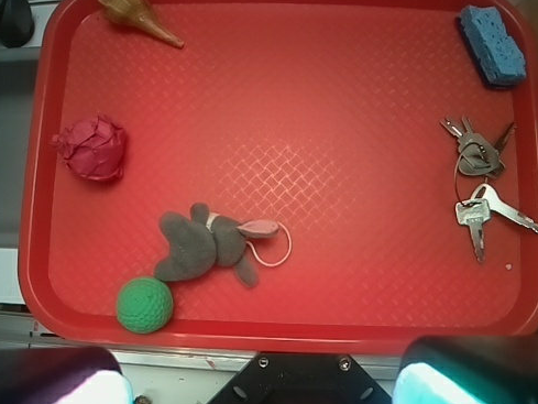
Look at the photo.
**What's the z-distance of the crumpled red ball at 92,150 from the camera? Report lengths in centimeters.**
27.0 centimeters

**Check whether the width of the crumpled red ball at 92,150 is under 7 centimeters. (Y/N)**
Y

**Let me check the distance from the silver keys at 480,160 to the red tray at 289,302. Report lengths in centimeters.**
19.1 centimeters

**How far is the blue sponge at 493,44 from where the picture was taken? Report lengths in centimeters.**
27.6 centimeters

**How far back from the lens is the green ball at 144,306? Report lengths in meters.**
0.258 meters

